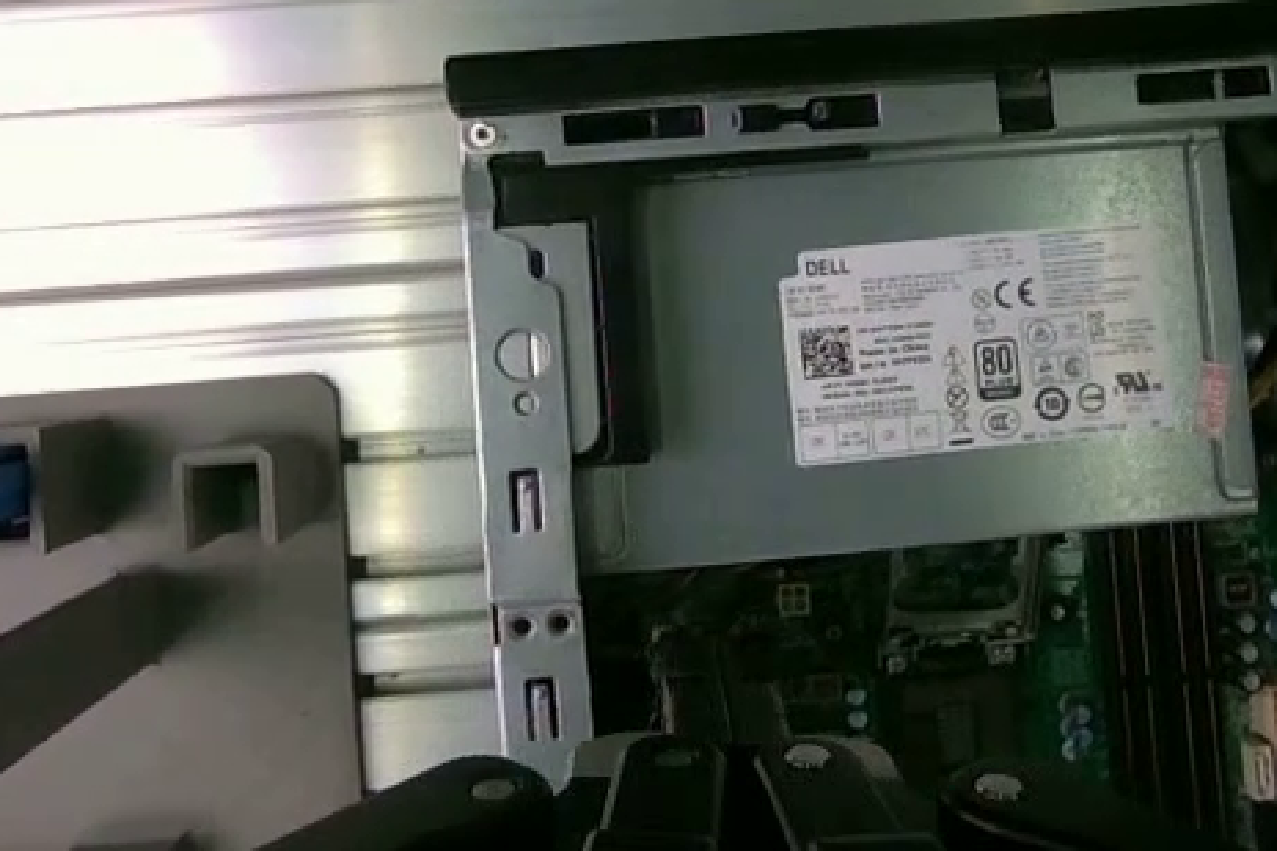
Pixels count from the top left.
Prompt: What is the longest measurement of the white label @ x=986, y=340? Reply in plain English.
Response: About 75 mm, I think.

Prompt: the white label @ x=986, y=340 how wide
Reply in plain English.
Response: The white label @ x=986, y=340: about 42 mm.

